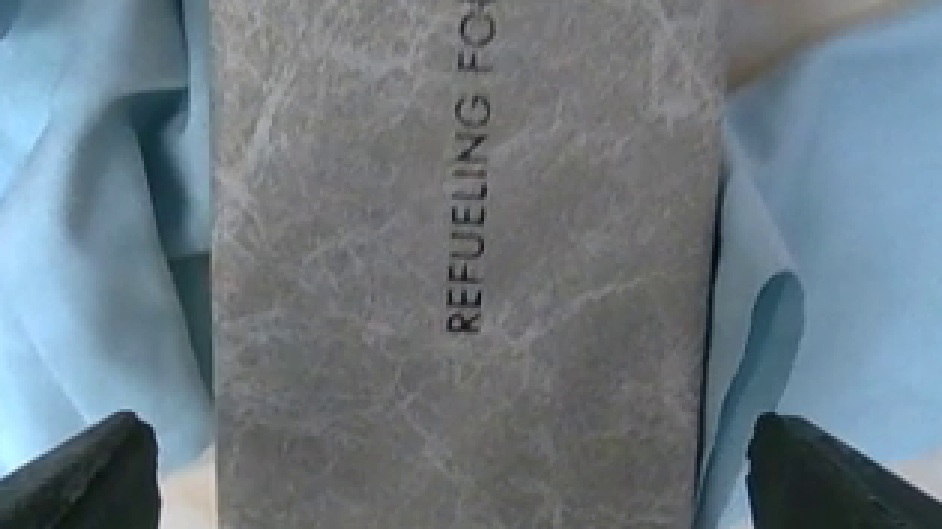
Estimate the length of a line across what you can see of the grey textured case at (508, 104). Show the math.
Physical size ≈ 6.3 cm
Endpoints: (219, 104), (719, 104)
Apparent size = 719 - 219 = 500 px
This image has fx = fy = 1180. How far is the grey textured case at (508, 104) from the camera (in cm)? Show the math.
Depth = focal length · physical size / apparent size = 1180 · 6.3 / 500 = 14.9 cm
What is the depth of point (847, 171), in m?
0.18
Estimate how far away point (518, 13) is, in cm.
14.5
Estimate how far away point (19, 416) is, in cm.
18.0
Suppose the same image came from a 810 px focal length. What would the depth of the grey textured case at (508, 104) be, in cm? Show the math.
Depth = focal length · physical size / apparent size = 810 · 6.3 / 500 = 10.2 cm
